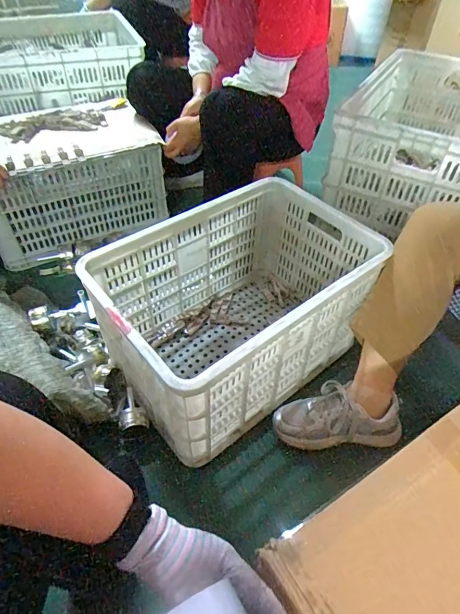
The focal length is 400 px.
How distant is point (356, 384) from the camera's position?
79.4 centimetres

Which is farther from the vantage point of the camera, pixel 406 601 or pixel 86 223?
pixel 86 223

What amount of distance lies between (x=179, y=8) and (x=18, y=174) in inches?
66.94

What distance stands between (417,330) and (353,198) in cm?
52.7

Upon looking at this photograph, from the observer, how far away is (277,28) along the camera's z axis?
3.329 feet

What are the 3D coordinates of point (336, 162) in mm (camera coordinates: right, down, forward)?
(304, -410, 1124)

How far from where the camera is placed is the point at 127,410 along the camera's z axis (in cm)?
82.7

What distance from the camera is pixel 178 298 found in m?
1.026

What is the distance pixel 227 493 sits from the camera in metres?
0.784

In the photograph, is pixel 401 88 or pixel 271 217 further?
pixel 401 88

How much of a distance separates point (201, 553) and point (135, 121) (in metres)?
1.342

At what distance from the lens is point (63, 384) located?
77.6 cm

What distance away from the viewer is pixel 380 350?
0.811 m

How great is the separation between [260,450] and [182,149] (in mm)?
933

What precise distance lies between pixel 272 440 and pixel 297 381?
0.160 meters

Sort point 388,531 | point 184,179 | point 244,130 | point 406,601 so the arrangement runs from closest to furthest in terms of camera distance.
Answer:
point 406,601
point 388,531
point 244,130
point 184,179

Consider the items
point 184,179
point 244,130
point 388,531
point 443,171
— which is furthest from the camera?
point 184,179

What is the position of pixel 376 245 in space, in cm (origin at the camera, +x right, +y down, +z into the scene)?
(31.0, -13.0, 83.7)

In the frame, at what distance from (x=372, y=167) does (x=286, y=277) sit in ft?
1.242

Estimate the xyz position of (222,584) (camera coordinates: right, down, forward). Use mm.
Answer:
(-6, 243, 348)

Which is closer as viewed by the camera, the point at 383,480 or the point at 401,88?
the point at 383,480

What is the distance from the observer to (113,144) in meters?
1.197

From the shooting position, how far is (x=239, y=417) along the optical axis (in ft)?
2.662
